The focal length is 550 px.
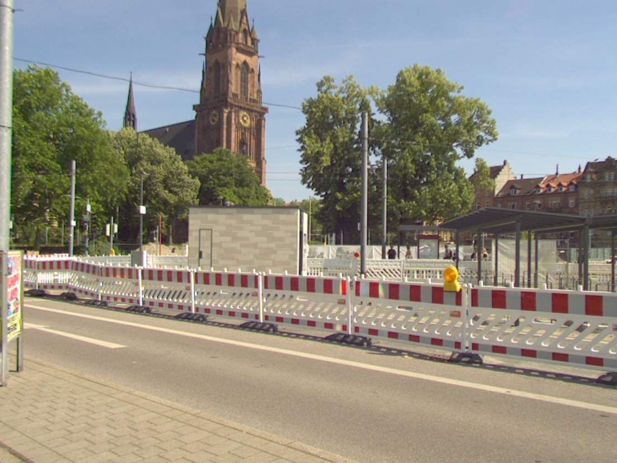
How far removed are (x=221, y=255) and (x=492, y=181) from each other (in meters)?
46.5

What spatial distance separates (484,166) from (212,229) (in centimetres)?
4650

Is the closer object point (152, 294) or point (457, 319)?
point (457, 319)

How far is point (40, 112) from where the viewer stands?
2410 inches

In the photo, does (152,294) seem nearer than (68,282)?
No

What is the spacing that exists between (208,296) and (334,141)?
42.1 meters

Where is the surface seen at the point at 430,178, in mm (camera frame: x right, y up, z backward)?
(13512, 5621, -60786)

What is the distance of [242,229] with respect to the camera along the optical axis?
18.1m

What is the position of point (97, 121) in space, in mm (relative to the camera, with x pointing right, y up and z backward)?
(-23960, 12112, -62467)

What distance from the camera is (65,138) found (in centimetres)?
5853

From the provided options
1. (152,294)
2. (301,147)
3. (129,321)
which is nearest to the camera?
(129,321)

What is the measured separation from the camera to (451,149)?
185ft

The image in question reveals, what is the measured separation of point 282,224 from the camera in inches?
707

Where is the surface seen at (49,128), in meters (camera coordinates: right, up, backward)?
(-27.10, 10.49, -57.63)

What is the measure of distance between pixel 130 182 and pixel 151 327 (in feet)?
189

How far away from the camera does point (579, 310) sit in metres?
6.94

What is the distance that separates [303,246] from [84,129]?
47645mm

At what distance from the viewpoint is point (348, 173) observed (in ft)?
223

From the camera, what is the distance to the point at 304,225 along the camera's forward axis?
1973cm

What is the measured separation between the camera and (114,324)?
11.2 metres

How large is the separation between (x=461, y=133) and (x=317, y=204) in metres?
18.4

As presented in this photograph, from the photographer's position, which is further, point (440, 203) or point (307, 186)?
point (307, 186)

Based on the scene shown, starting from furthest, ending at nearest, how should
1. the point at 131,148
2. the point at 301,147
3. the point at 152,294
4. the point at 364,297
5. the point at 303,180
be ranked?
the point at 131,148 > the point at 301,147 > the point at 303,180 > the point at 152,294 > the point at 364,297
